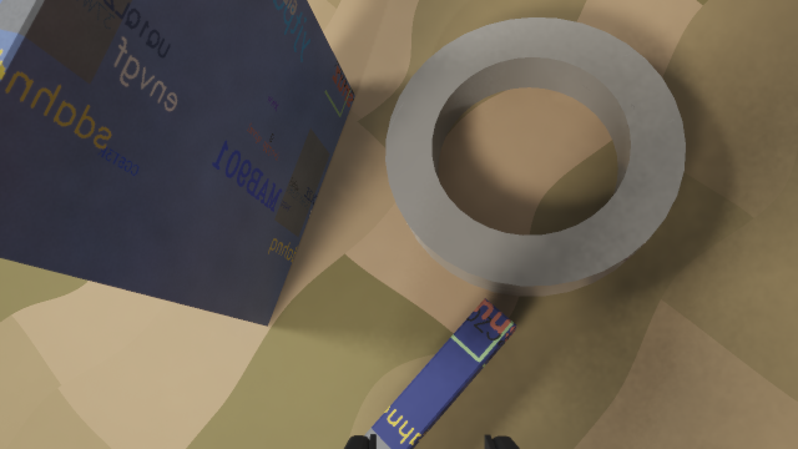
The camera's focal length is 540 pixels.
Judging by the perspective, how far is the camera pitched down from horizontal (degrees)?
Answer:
71 degrees
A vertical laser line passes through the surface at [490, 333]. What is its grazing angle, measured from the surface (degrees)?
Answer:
90 degrees
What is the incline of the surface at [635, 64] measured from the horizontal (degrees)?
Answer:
0 degrees
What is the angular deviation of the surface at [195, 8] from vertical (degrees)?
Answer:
0 degrees
